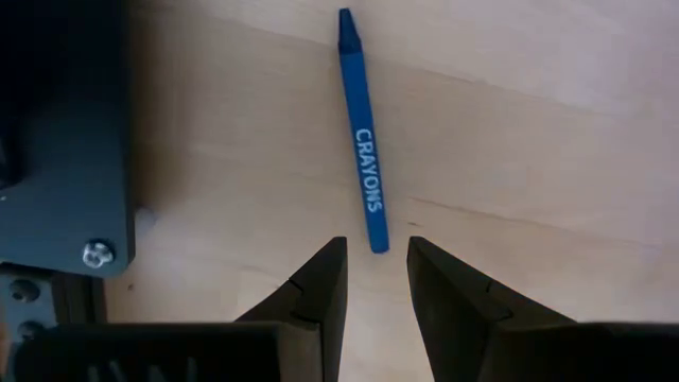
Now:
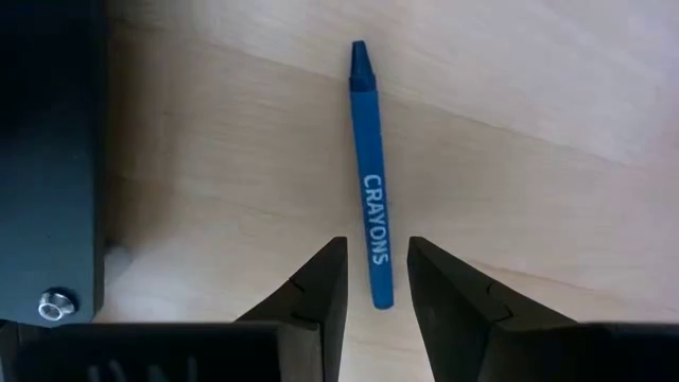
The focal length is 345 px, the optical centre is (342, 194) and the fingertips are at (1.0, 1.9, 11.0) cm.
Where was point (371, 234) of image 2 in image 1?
[365, 184]
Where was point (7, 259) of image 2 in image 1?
[54, 216]
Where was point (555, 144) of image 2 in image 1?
[531, 97]
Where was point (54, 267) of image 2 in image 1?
[91, 224]
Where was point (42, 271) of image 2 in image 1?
[81, 227]
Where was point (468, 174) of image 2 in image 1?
[451, 127]
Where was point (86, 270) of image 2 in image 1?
[120, 224]
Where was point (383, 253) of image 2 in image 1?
[377, 201]
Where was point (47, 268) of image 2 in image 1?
[85, 225]
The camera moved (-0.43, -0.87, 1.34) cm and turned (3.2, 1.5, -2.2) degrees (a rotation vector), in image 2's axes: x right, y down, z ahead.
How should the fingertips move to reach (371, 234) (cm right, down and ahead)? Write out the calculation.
Same point in image 1: (365, 184)
Lens distortion: small
With the camera's turn undone = (365, 184) rotated by (-3.2, -1.5, 2.2) degrees = (356, 204)
Parallax in y = 204 − 234 = -30 px
Pixels from centre = 204 − 194 = 10 px
Depth = (focal length × move down − pixels from centre × move ahead) ÷ parallax = (345 × (-0.87) − 10 × 1.34) ÷ (-30) = (-300.15 − 13.4) ÷ (-30) = -313.55 ÷ (-30) = 10.5 cm
Right of the camera = (x − centre x) × depth ÷ focal length = (371 − 342) × 10.5 ÷ 345 = 0.9 cm
Down from the camera = (y − centre y) × depth ÷ focal length = (234 − 194) × 10.5 ÷ 345 = 1.2 cm
From the fingertips = (right, down, depth) − fingertips = (0.9, 1.2, 10.5) − (1.0, 1.9, 11.0) = (-0.1, -0.7, -0.5) cm
Between the fingers? yes
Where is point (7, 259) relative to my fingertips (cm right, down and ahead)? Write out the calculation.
Same point in image 1: (54, 216)
Lens distortion: small
With the camera's turn undone = (54, 216) rotated by (-3.2, -1.5, 2.2) degrees = (36, 225)
Parallax in y = 225 − 259 = -34 px
Pixels from centre = 225 − 194 = 31 px
Depth = (focal length × move down − pixels from centre × move ahead) ÷ parallax = (345 × (-0.87) − 31 × 1.34) ÷ (-34) = (-300.15 − 41.54) ÷ (-34) = -341.69 ÷ (-34) = 10.0 cm
Right of the camera = (x − centre x) × depth ÷ focal length = (7 − 342) × 10.0 ÷ 345 = -9.7 cm
Down from the camera = (y − centre y) × depth ÷ focal length = (259 − 194) × 10.0 ÷ 345 = 1.9 cm
From the fingertips = (right, down, depth) − fingertips = (-9.7, 1.9, 10.0) − (1.0, 1.9, 11.0) = (-10.7, 0.0, -1.0) cm
Between the fingers? no
